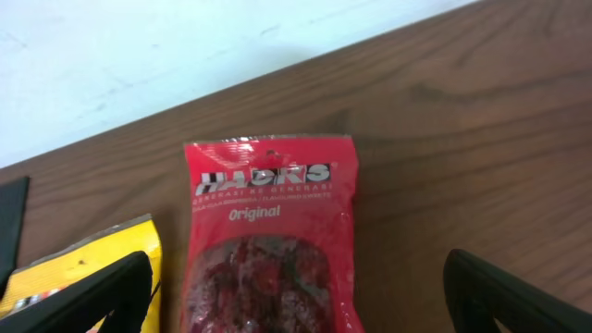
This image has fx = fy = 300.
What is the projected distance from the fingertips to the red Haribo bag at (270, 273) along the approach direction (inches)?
1.6 inches
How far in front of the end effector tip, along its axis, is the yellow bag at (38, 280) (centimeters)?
6.8 centimeters
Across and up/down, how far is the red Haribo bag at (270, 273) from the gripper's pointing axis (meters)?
Left 0.011 meters, down 0.040 meters
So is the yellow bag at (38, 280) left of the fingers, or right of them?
Left
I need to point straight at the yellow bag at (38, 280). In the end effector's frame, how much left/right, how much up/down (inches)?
Left 6.4 inches, down 2.9 inches
